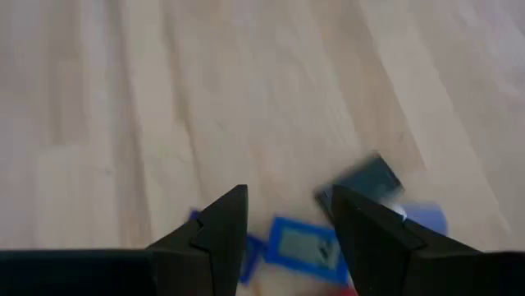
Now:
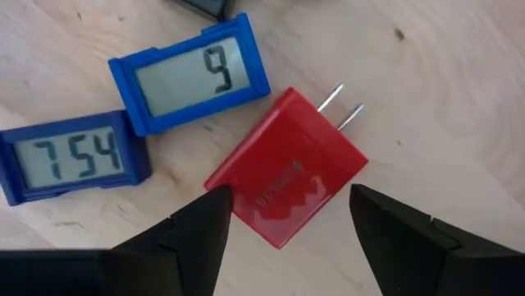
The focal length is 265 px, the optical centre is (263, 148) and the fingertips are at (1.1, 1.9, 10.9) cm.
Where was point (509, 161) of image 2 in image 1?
out of view
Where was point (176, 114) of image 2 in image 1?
[289, 259]
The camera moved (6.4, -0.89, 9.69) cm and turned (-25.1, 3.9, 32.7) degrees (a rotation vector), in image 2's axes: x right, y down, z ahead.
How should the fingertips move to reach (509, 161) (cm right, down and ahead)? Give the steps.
In image 1: out of view, so can't triangulate
Depth by eye: about 13.4 cm
Right of the camera: about 12.6 cm
Down from the camera: about 0.7 cm
Offset = (right, down, depth) - fingertips = (12.6, 0.7, 13.4) - (1.1, 1.9, 10.9) = (11.5, -1.2, 2.5) cm
Would the fingertips close on that exact spot? no
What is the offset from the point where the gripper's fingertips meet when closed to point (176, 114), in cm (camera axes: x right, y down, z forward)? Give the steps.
In image 1: (289, 259)
Lens distortion: small
Corrected for the turn = (289, 259) rotated by (25.1, -3.9, -32.7) degrees = (291, 118)
Shift in x = 291 - 176 = 115 px
Pixels from centre = 291 - 263 = 28 px
Depth = (focal length * move right - pixels from centre * move ahead) / shift = (265 * 6.4 - 28 * 9.69) / 115 = (1696 - 271.32) / 115 = 1424.68 / 115 = 12.4 cm
Right of the camera = (x - centre x) * depth / focal length = (176 - 263) * 12.4 / 265 = -4.1 cm
Down from the camera = (y - centre y) * depth / focal length = (114 - 148) * 12.4 / 265 = -1.6 cm
Offset = (right, down, depth) - fingertips = (-4.1, -1.6, 12.4) - (1.1, 1.9, 10.9) = (-5.2, -3.5, 1.5) cm
Would the fingertips close on that exact spot? no
